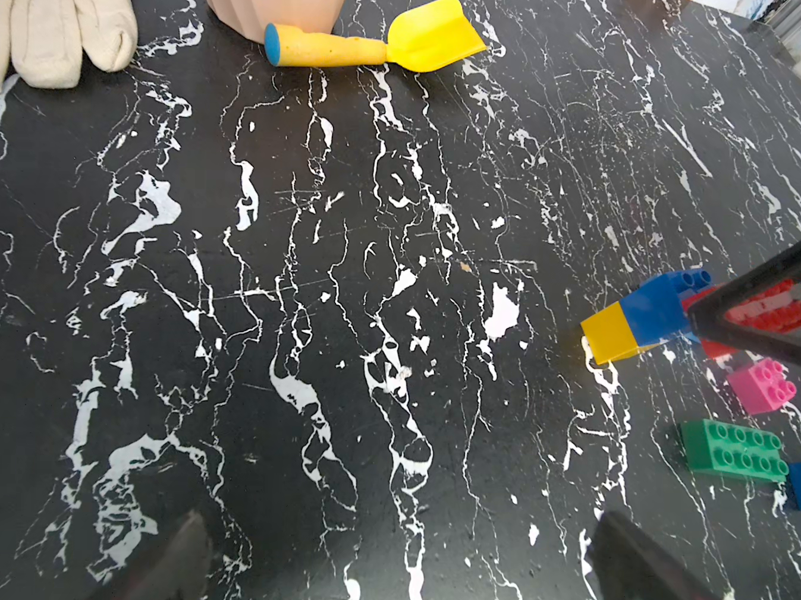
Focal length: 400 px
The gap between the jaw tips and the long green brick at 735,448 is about 29.5 cm.
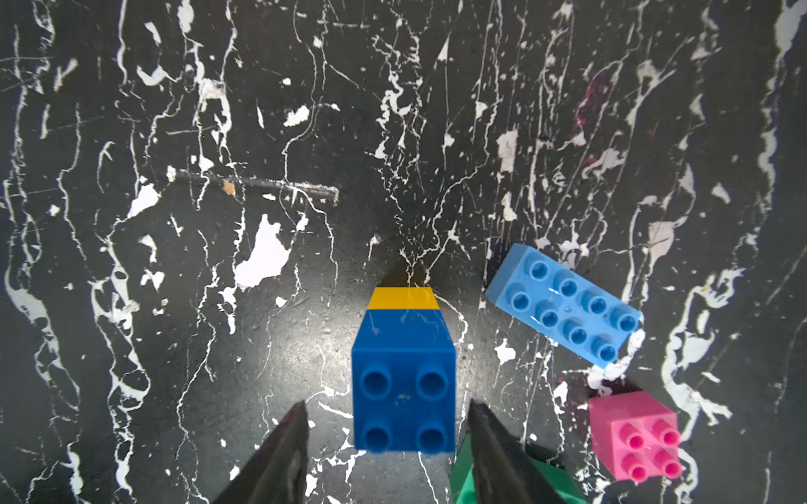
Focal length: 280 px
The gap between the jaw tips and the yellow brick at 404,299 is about 5.0 cm.
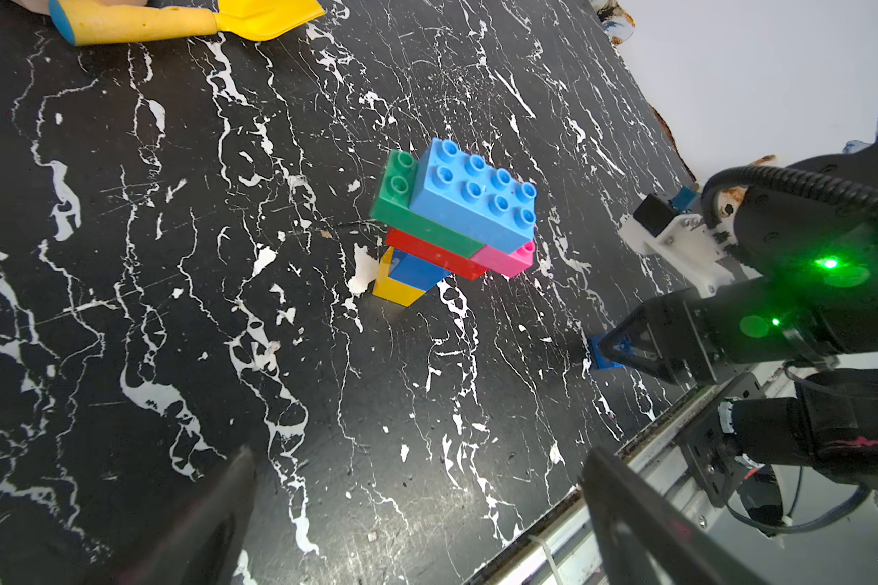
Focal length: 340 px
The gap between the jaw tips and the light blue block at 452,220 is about 10.7 cm.
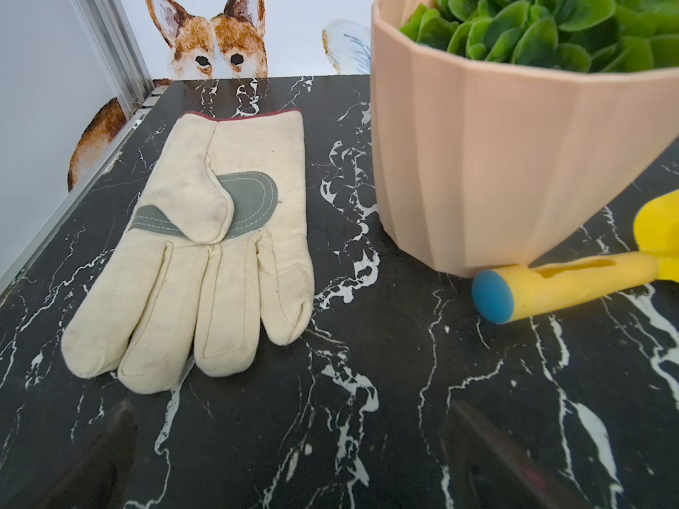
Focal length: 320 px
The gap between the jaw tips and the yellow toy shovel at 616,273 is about 18.6 cm.
